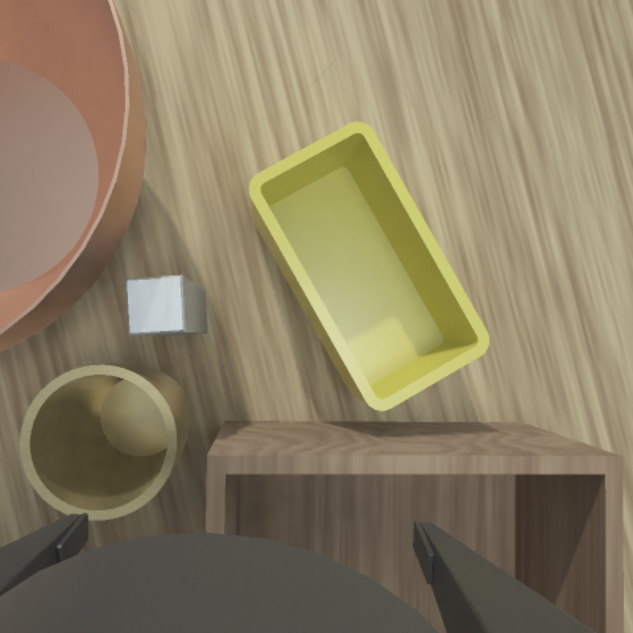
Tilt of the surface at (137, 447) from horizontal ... 0 deg
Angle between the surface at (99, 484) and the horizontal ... 87 deg
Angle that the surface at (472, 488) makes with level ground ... 0 deg
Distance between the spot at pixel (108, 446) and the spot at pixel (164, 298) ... 10 cm
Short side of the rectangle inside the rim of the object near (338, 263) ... 5 cm
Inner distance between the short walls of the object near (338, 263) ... 10 cm
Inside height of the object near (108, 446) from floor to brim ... 7 cm
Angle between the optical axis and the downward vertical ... 5 deg
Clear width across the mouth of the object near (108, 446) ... 5 cm
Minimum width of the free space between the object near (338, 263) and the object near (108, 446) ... 6 cm
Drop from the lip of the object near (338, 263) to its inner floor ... 5 cm
